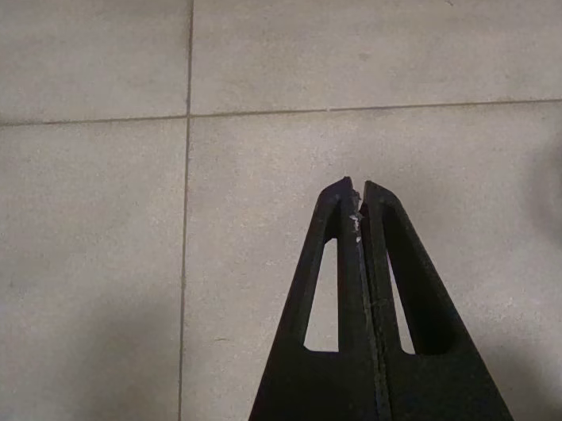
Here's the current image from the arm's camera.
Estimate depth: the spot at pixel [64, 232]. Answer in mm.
Roughly 716 millimeters from the viewpoint.
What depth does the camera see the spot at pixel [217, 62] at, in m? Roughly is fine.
0.76 meters or so.
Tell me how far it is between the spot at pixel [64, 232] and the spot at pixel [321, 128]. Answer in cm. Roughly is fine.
Around 37 centimeters, point to point.
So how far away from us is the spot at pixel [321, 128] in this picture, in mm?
It's about 720 millimeters away.
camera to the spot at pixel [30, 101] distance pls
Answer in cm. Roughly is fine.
Roughly 77 centimeters from the viewpoint.
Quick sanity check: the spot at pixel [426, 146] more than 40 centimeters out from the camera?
Yes.
